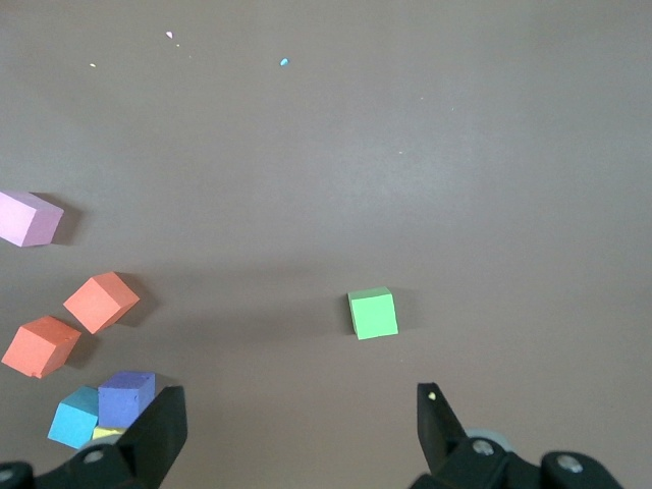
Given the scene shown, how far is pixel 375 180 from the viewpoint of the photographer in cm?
60.6

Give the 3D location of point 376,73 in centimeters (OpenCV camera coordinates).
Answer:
(7.2, -25.9, 59.1)

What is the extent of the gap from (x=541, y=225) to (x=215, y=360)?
557mm

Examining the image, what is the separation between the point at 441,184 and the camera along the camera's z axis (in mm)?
606

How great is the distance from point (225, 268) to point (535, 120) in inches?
20.80

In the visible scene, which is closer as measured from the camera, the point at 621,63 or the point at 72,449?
the point at 621,63

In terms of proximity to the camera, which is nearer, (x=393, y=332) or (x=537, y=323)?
(x=393, y=332)

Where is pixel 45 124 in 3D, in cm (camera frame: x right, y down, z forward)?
(-43.4, -18.6, 59.8)

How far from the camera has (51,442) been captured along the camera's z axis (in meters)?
0.644

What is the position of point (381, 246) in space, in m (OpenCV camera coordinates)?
(0.083, 0.000, 0.614)

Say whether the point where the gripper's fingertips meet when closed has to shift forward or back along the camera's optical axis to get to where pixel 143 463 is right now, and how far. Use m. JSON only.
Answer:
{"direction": "back", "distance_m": 0.049}

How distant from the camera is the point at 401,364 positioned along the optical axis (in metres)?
0.631

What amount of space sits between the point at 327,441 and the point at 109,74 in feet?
2.195

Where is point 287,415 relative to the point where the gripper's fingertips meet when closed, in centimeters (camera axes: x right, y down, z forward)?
(-5.5, 21.5, 47.5)

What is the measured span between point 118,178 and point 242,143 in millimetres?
201

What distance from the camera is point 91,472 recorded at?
0.096 metres

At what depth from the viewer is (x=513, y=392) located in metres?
0.635

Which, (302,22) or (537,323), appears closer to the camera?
(302,22)

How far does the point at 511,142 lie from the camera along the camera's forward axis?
1.969ft

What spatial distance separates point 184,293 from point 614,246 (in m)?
0.681

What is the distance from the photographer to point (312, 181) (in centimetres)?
60.6

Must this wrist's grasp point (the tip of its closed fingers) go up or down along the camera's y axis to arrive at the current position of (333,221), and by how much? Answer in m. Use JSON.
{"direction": "up", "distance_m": 0.098}

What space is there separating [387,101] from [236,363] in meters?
0.472

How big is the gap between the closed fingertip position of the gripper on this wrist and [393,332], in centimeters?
42.4

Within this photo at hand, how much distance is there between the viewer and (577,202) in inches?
23.92
